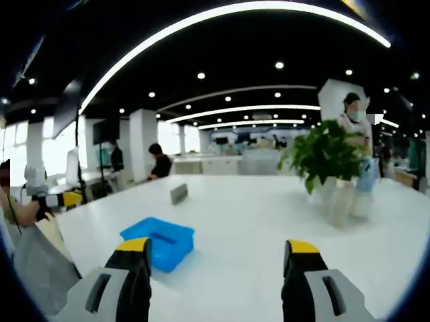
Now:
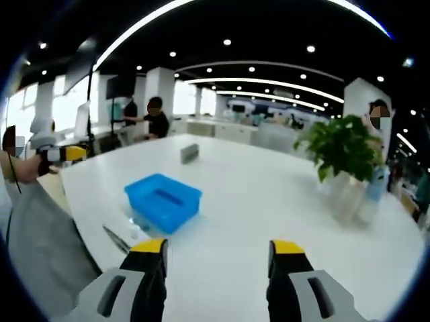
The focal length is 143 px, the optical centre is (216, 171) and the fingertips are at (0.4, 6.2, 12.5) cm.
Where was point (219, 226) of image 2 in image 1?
[215, 259]
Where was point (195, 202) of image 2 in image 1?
[189, 240]
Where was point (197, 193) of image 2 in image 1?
[190, 231]
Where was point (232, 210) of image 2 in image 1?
[226, 241]
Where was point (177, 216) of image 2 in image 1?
[173, 255]
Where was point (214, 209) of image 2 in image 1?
[209, 244]
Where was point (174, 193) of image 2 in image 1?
[167, 234]
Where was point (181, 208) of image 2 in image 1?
[176, 248]
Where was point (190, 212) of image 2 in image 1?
[185, 250]
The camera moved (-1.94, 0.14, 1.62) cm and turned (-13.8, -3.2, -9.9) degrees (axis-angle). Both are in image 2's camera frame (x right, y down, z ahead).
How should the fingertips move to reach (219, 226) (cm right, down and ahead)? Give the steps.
Same point in image 1: (215, 259)
Lens distortion: too large to triangulate
Estimated depth ≈ 29.7 cm
Right of the camera ≈ 0.5 cm
Down from the camera ≈ 12.0 cm
From the fingertips = (right, down, depth) - fingertips = (0.5, 12.0, 29.7) - (0.4, 6.2, 12.5) = (0.1, 5.8, 17.2) cm
Would closing now pinch that exact spot? no
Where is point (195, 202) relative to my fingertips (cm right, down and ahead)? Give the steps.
Same point in image 1: (189, 240)
Lens distortion: small
With the camera's turn undone = (189, 240) rotated by (13.8, 3.2, 9.9) degrees = (191, 197)
Shift in y = 197 - 202 = -5 px, too small to triangulate
Estimated depth ≈ 29.9 cm
Right of the camera ≈ -4.7 cm
Down from the camera ≈ 6.6 cm
From the fingertips = (right, down, depth) - fingertips = (-4.7, 6.6, 29.9) - (0.4, 6.2, 12.5) = (-5.1, 0.4, 17.4) cm
Would closing now pinch that exact spot? no
